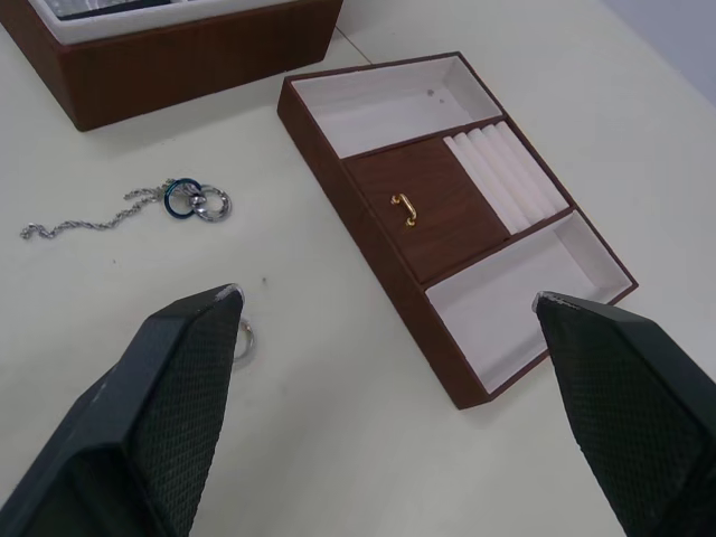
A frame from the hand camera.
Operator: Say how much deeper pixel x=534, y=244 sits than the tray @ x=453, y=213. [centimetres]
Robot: About 4.9 centimetres.
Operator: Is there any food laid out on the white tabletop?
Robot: No, there isn't any food on the tabletop.
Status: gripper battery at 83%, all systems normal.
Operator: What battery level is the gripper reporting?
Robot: 83%
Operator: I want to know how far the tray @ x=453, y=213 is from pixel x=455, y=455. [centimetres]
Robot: I'd say 12.7 centimetres.
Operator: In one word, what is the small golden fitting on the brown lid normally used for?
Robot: Lifting
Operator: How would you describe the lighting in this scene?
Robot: Bright, soft and fairly even.
